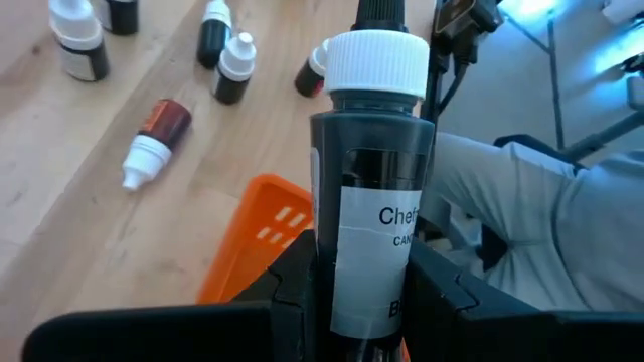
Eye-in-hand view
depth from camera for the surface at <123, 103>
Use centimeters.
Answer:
17.0
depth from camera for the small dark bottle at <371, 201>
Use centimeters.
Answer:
7.7
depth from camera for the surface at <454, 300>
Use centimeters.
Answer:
6.1
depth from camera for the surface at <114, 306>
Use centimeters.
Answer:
14.4
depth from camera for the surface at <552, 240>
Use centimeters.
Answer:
67.7
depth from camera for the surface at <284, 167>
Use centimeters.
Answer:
20.2
